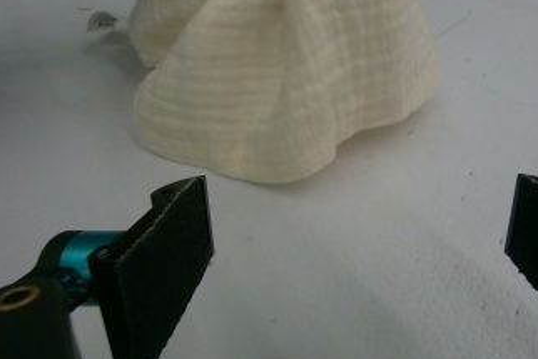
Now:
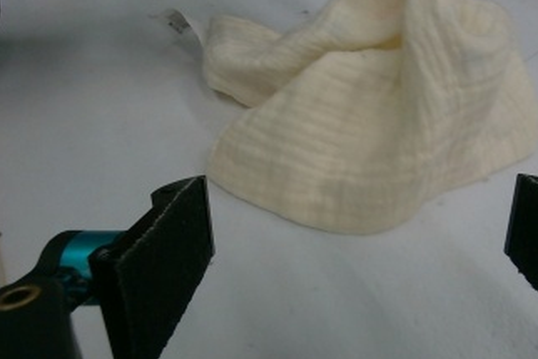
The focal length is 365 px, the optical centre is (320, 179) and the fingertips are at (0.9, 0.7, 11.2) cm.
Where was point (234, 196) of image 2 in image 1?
[170, 160]
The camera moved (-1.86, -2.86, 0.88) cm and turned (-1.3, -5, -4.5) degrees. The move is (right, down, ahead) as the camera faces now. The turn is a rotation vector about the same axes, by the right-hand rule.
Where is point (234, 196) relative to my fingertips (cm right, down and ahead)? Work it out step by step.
In image 1: (170, 160)
Lens distortion: small
Corrected for the turn = (170, 160) rotated by (1.3, 5, 4.5) degrees = (208, 142)
Parallax in y = 142 - 196 = -54 px
Pixels from centre = 142 - 179 = -37 px
Depth = (focal length × move down - pixels from centre × move ahead) / parallax = (365 × (-2.86) - (-37) × 0.88) / (-54) = (-1043.9 - (-32.56)) / (-54) = -1011.34 / (-54) = 18.7 cm
Right of the camera = (x - centre x) × depth / focal length = (234 - 320) × 18.7 / 365 = -4.4 cm
Down from the camera = (y - centre y) × depth / focal length = (196 - 179) × 18.7 / 365 = 0.9 cm
From the fingertips = (right, down, depth) - fingertips = (-4.4, 0.9, 18.7) - (0.9, 0.7, 11.2) = (-5.3, 0.2, 7.5) cm
If I closed now, would that point be between the fingertips? no
